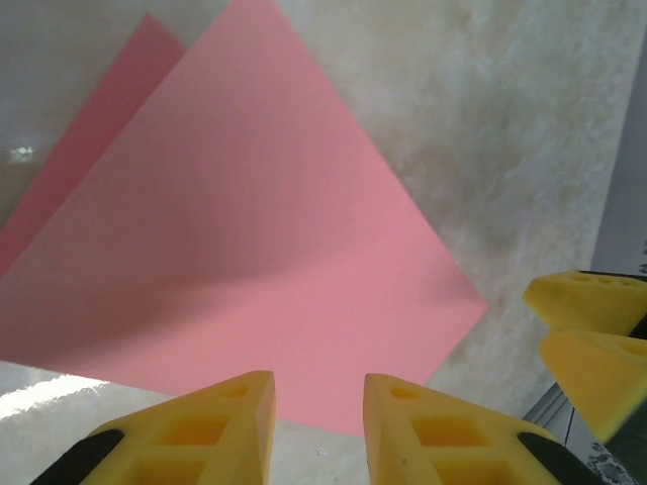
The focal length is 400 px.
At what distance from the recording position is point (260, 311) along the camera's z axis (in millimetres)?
127

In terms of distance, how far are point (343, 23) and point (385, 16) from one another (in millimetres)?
26

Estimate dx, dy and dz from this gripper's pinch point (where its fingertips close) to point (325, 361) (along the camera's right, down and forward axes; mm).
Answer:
(2, 10, 59)

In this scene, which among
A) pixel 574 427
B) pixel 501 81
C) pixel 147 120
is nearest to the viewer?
pixel 147 120

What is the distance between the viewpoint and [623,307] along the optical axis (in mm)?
195

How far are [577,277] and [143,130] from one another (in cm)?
22.1

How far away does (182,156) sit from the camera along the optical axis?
8.7 cm

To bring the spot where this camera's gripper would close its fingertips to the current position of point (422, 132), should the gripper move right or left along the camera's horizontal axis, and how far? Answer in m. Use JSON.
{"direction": "right", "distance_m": 0.052}

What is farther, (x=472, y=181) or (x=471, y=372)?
(x=471, y=372)

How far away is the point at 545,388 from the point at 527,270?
0.762ft

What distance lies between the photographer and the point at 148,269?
0.311ft

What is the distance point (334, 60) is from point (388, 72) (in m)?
0.03

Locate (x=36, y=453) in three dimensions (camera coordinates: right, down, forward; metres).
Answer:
(-0.081, 0.060, 0.113)

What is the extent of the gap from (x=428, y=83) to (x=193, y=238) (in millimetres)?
150

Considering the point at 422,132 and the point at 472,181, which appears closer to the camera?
the point at 422,132

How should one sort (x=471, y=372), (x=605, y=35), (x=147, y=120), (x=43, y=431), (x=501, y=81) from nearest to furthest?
(x=147, y=120), (x=43, y=431), (x=501, y=81), (x=471, y=372), (x=605, y=35)

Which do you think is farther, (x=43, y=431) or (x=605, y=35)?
(x=605, y=35)

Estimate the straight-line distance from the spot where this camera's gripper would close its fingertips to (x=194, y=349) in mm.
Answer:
43

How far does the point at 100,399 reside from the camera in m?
0.12

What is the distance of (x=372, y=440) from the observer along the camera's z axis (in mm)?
83

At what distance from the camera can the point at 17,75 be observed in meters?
0.09

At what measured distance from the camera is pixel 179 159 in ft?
0.28

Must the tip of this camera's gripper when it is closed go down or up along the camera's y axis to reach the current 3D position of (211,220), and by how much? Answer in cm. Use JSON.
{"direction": "up", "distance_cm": 4.1}

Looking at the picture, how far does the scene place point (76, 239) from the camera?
8.3 centimetres

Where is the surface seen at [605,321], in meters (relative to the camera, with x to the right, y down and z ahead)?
(0.146, 0.039, 0.200)

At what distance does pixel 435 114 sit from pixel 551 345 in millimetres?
122

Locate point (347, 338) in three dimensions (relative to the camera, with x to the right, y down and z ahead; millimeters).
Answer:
(12, 36, 156)
